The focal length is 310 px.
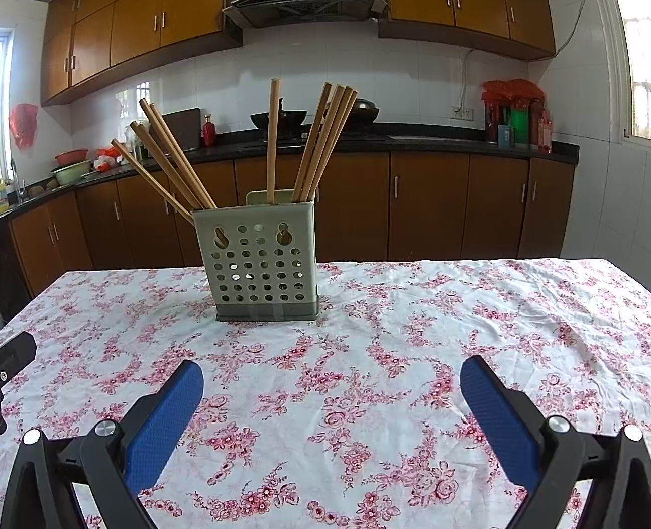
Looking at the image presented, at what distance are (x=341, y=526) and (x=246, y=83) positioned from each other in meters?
2.116

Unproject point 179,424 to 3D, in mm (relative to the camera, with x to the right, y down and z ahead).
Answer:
(-50, 53, 86)

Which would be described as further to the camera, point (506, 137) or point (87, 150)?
point (87, 150)

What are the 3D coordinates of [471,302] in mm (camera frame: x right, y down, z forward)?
(194, 50, 380)

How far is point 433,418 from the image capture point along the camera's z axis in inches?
8.68

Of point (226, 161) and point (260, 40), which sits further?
point (260, 40)

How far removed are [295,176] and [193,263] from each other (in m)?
0.741

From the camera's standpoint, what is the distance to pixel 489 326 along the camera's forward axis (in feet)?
1.079

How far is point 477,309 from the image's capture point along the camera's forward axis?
36.4 centimetres

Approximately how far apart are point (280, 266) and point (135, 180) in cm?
153.4

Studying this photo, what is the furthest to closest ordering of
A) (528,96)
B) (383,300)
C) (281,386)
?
(528,96) → (383,300) → (281,386)

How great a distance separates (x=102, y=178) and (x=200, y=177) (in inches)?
26.59

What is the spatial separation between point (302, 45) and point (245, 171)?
98.4cm

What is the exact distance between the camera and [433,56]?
1593mm

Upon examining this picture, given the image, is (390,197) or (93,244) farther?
(93,244)

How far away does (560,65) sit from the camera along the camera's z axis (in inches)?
46.85

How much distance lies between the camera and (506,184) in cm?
138.8

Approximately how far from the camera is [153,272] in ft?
1.620

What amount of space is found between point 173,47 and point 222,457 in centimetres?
199.4

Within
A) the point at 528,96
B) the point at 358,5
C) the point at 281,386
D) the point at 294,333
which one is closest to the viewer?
the point at 281,386

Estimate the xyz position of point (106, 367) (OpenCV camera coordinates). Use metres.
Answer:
(-0.250, 0.115, 0.274)

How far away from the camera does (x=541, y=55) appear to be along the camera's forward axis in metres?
1.289

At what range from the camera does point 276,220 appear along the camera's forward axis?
0.308 meters
